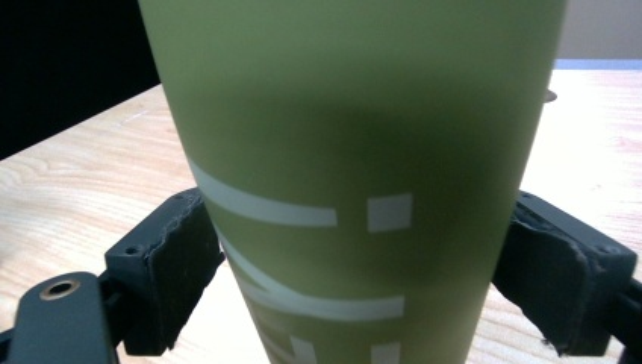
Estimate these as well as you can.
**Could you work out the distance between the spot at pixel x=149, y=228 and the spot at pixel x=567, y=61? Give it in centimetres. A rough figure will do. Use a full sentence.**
The spot at pixel x=149, y=228 and the spot at pixel x=567, y=61 sit about 166cm from each other.

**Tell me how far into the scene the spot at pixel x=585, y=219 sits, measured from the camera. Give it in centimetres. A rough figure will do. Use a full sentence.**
The camera sees the spot at pixel x=585, y=219 at a depth of 21cm.

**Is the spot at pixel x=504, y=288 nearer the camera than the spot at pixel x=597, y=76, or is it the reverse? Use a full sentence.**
Between the spot at pixel x=504, y=288 and the spot at pixel x=597, y=76, the one that comes first in depth is the spot at pixel x=504, y=288.

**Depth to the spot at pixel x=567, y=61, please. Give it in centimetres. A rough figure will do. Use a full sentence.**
In camera coordinates, the spot at pixel x=567, y=61 has a depth of 129cm.

